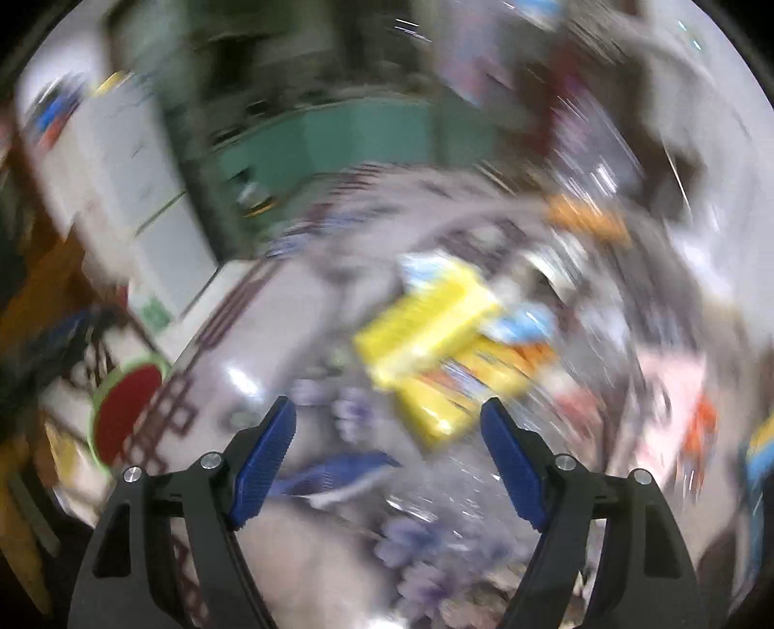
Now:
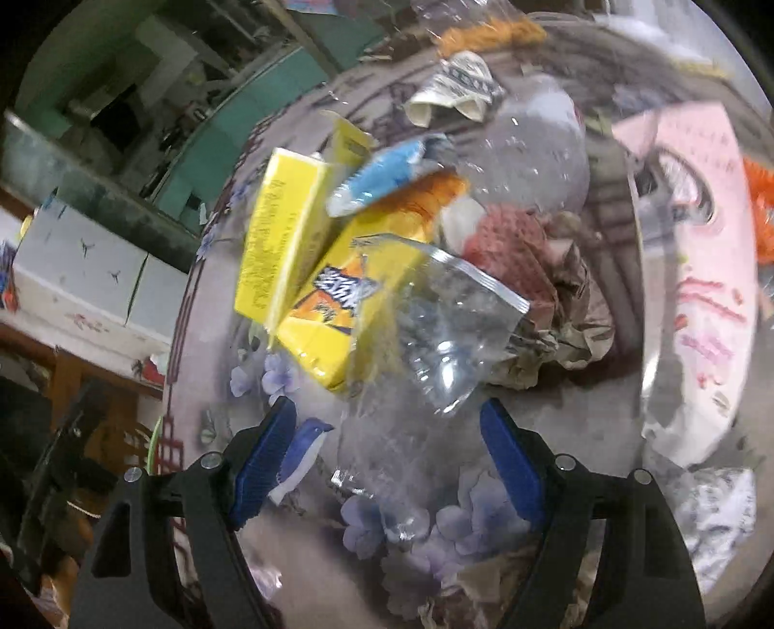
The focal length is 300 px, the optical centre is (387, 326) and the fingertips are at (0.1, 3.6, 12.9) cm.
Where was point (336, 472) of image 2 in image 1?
[391, 497]
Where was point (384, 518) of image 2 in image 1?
[425, 538]
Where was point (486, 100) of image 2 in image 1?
[572, 287]
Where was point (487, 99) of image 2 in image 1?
[573, 286]
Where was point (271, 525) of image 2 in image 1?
[307, 526]
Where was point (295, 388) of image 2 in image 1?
[375, 425]
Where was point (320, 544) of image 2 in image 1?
[351, 549]
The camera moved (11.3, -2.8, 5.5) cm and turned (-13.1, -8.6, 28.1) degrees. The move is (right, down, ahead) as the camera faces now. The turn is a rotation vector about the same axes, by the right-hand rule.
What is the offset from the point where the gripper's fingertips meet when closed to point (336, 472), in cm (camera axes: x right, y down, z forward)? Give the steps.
Same point in image 1: (391, 497)
Lens distortion: too large to triangulate
Depth ≈ 16.2 cm
Right of the camera ≈ -3.0 cm
Down from the camera ≈ 8.7 cm
Offset = (right, down, depth) − fingertips = (-3.0, 8.7, 16.2) − (0.1, 3.6, 12.9) = (-3.1, 5.1, 3.3) cm
Between the fingers? no
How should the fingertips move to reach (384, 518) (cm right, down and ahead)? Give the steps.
Same point in image 1: (425, 538)
Lens distortion: too large to triangulate
Depth ≈ 14.0 cm
Right of the camera ≈ -0.2 cm
Down from the camera ≈ 10.5 cm
Offset = (right, down, depth) − fingertips = (-0.2, 10.5, 14.0) − (0.1, 3.6, 12.9) = (-0.3, 6.9, 1.1) cm
Between the fingers? no
